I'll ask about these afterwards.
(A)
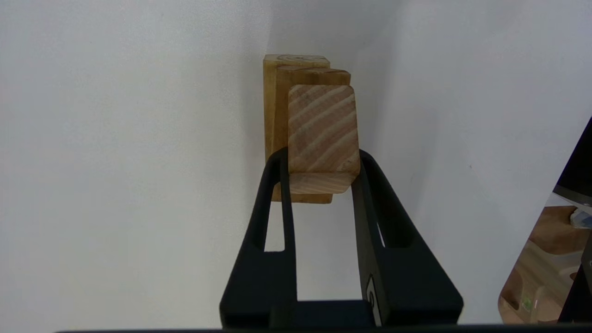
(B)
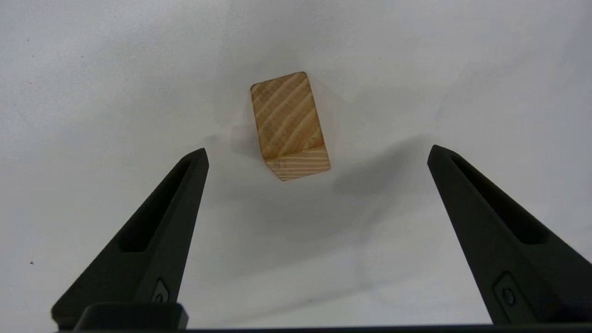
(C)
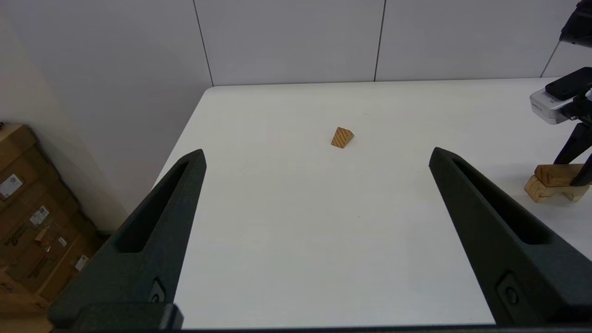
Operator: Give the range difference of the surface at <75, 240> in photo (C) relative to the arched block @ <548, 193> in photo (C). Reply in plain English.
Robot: The depth of the surface at <75, 240> in photo (C) minus the depth of the arched block @ <548, 193> in photo (C) comes out to 28.1in.
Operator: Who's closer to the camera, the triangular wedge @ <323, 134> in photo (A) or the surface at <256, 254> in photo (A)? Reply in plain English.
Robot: Between the triangular wedge @ <323, 134> in photo (A) and the surface at <256, 254> in photo (A), the one closer to the camera is the surface at <256, 254> in photo (A).
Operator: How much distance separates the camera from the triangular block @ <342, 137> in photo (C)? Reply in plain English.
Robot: In camera coordinates, the triangular block @ <342, 137> in photo (C) has a depth of 21.2in.
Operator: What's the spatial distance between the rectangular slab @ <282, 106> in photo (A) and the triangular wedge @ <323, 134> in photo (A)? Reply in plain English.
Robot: As the crow flies, the rectangular slab @ <282, 106> in photo (A) to the triangular wedge @ <323, 134> in photo (A) is 0.9in.
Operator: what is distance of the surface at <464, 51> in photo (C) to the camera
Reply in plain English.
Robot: The surface at <464, 51> in photo (C) appears at a camera distance of 27.1in.
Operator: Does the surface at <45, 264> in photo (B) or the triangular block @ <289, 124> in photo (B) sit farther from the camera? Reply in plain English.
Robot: Ranking the surface at <45, 264> in photo (B) and the triangular block @ <289, 124> in photo (B) by depth, the farther comes out as the surface at <45, 264> in photo (B).
